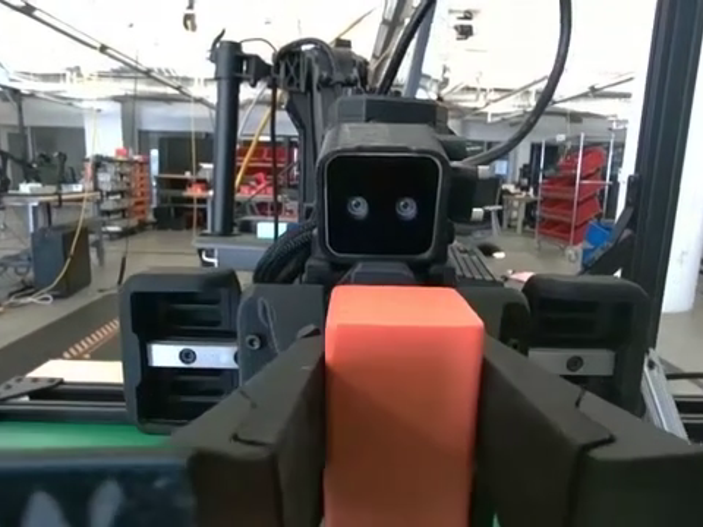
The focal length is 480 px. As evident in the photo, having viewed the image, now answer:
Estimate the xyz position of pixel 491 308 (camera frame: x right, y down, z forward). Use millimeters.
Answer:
(46, 15, 155)

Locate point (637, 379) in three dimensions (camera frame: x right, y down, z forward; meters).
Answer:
(0.104, 0.042, 0.170)

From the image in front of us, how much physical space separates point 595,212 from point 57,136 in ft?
17.863

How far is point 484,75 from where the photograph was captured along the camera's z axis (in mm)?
4792

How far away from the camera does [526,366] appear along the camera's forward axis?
0.084 metres

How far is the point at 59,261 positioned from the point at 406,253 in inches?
167.89

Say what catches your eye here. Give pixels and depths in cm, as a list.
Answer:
- red block (403, 395): 8.9 cm

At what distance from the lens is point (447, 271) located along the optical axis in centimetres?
19.3

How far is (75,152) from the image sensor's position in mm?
4871

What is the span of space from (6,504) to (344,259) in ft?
0.511

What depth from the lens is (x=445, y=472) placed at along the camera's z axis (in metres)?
0.092

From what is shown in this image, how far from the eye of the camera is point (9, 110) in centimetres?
466.9

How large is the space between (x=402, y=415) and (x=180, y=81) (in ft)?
18.152

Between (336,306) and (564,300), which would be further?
(564,300)

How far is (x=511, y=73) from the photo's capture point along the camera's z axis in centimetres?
477.9

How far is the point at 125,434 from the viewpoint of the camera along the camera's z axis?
510 millimetres

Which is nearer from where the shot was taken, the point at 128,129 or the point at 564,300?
the point at 564,300

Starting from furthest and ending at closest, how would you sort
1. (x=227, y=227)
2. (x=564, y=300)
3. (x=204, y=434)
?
(x=227, y=227) → (x=564, y=300) → (x=204, y=434)
